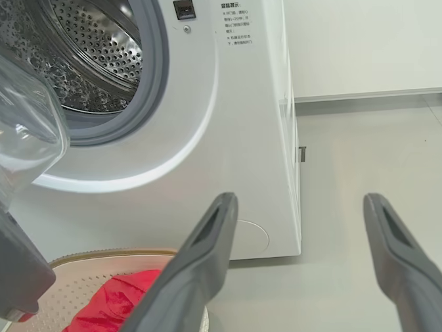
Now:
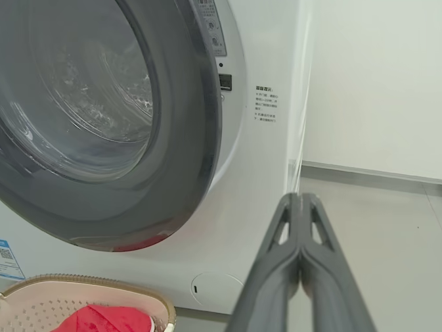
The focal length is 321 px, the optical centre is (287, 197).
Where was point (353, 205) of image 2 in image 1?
[355, 133]
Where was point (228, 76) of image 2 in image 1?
[188, 1]
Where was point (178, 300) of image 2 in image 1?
hidden
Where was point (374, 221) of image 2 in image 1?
[378, 145]
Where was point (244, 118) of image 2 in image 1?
[217, 46]
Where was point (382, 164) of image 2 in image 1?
[377, 84]
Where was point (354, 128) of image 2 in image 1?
[341, 51]
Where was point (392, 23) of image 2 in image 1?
out of view
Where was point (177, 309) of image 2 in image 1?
hidden
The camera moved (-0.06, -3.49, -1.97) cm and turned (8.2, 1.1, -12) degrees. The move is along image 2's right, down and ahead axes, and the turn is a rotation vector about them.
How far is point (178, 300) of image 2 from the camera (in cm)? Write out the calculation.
Same point in image 1: hidden, so can't triangulate
Depth: about 62.3 cm
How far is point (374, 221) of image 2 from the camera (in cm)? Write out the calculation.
Same point in image 1: (378, 145)
Lens distortion: small
Corrected for the turn = (378, 145) rotated by (-8.2, -1.1, 12) degrees = (375, 210)
Disparity in y = 210 - 221 = -11 px
Pixels from centre = 210 - 197 = 13 px
Depth = (focal length * move down - pixels from centre * move ahead) / disparity = (321 * (-3.49) - 13 * (-1.97)) / (-11) = (-1120.29 - (-25.61)) / (-11) = -1094.68 / (-11) = 99.5 cm
